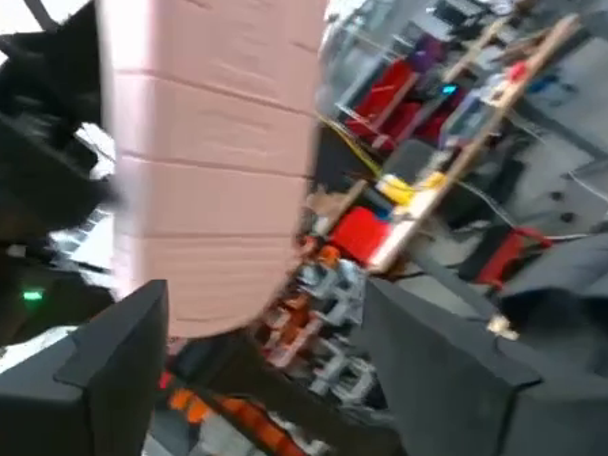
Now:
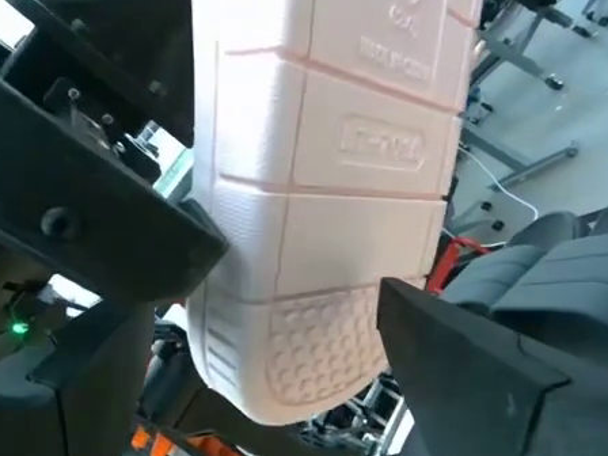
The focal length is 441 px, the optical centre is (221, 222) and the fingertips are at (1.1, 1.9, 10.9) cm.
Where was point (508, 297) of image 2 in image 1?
[600, 286]
